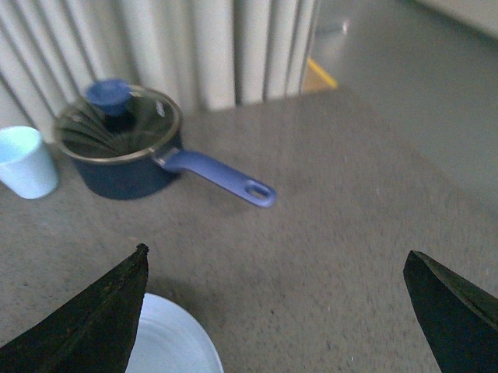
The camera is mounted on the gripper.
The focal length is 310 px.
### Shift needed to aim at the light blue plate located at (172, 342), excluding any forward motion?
Left: 0.086 meters, down: 0.221 meters

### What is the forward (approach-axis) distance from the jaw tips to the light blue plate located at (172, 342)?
0.117 meters

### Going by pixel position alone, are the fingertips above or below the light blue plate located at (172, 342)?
Above

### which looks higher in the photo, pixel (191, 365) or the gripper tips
The gripper tips

